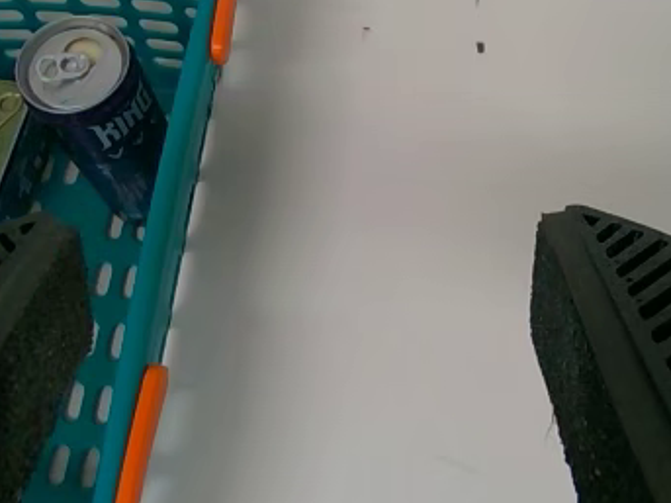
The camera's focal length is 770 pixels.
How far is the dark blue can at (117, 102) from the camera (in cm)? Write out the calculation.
Real size: about 5.1 cm
Opposite edges: (66, 146), (145, 78)
Apparent size = sqrt((145 - 66)^2 + (146 - 78)^2) = 104 px
Distance from the camera = focal length * real size / apparent size = 770 * 5.1 / 104 = 37.8 cm
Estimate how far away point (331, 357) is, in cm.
32.2
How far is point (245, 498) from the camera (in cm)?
29.9
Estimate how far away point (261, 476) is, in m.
0.303
